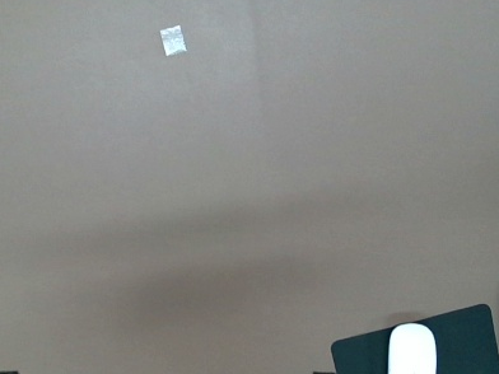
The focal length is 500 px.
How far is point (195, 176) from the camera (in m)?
0.591
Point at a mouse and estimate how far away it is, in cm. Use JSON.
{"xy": [410, 364], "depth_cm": 61.4}
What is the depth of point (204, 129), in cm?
58.1
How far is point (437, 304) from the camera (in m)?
0.616
